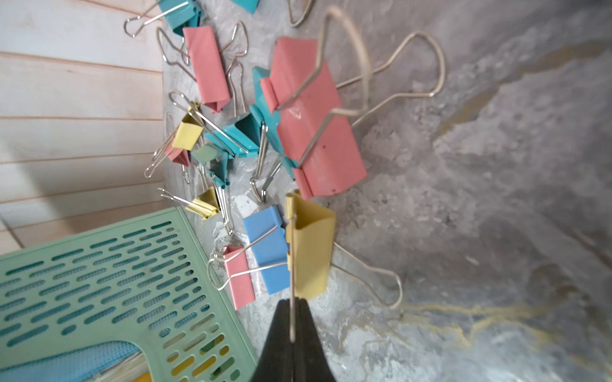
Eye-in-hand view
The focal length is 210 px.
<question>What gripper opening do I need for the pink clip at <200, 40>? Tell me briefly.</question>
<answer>The pink clip at <200, 40> is approximately 2.0 centimeters in width.</answer>
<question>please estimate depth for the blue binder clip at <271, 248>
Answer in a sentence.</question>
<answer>The distance between the camera and the blue binder clip at <271, 248> comes out to 14.1 centimeters.</answer>
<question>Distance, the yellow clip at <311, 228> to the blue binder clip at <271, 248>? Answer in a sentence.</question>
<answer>Taking depth into account, the yellow clip at <311, 228> and the blue binder clip at <271, 248> are 5.1 centimeters apart.</answer>
